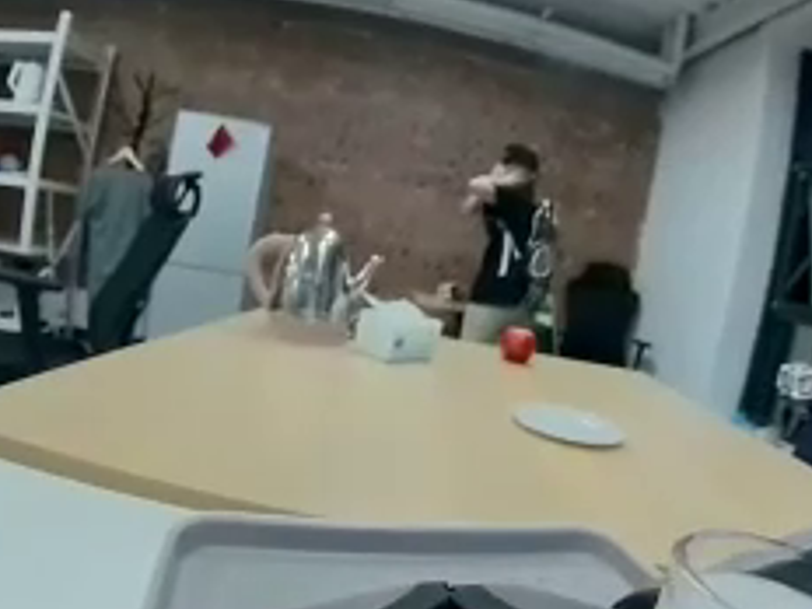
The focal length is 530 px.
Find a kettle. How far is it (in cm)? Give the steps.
Location: (320, 292)
Edge pixels: (283, 259), (368, 282)
Apparent size = sqrt((368 - 283)^2 + (282 - 259)^2) = 88 px
Physical size: about 16.4 cm
Depth = focal length * physical size / apparent size = 530 * 16.4 / 88 = 98.8 cm
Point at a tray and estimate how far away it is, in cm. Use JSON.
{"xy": [225, 572], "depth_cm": 22.6}
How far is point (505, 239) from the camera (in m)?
2.285
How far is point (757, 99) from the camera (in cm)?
251.7
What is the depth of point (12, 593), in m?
0.191
